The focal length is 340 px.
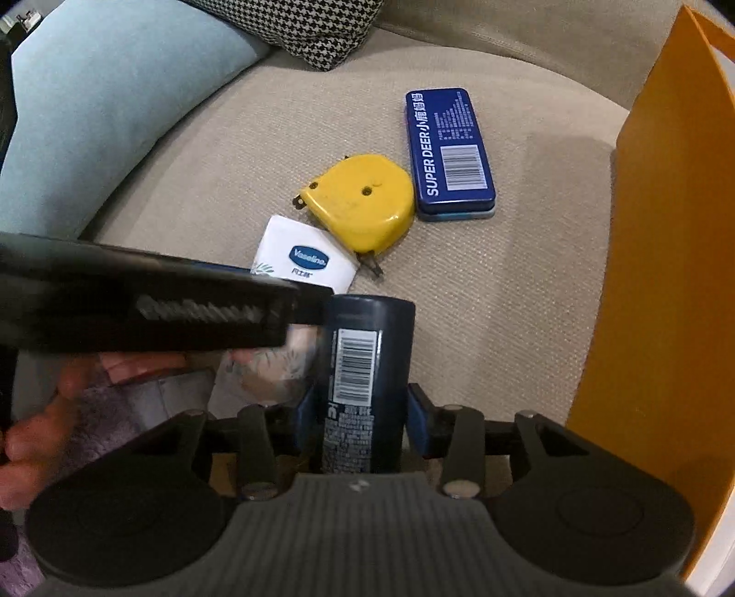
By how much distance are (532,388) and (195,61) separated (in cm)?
33.8

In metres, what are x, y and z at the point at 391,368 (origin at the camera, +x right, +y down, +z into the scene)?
(0.007, 0.020, 0.119)

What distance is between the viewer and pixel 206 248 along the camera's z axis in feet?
0.671

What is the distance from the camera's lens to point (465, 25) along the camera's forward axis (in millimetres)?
212

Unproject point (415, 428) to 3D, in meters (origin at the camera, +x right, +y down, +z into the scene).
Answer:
(0.014, 0.038, 0.107)

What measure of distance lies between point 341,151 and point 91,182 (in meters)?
0.202

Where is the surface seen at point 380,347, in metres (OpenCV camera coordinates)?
(0.003, 0.013, 0.118)

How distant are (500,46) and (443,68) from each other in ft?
0.218

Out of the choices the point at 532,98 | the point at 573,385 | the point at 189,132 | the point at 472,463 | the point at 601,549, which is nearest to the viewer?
the point at 601,549

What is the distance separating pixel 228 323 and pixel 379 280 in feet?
0.325

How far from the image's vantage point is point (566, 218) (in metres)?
0.170

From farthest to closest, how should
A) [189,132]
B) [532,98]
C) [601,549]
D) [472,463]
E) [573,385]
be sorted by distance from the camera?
1. [189,132]
2. [532,98]
3. [573,385]
4. [472,463]
5. [601,549]

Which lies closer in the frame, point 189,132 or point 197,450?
point 197,450

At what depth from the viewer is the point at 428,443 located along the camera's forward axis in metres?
0.092

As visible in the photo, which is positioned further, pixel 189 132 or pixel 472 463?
pixel 189 132

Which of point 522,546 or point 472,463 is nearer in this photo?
point 522,546

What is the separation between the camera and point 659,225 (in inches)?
3.83

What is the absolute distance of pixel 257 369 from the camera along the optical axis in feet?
0.506

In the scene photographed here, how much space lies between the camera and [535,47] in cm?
19.6

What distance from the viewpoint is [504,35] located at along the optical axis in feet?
0.663

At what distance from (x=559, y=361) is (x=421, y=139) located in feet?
0.474

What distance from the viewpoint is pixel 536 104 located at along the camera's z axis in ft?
0.631
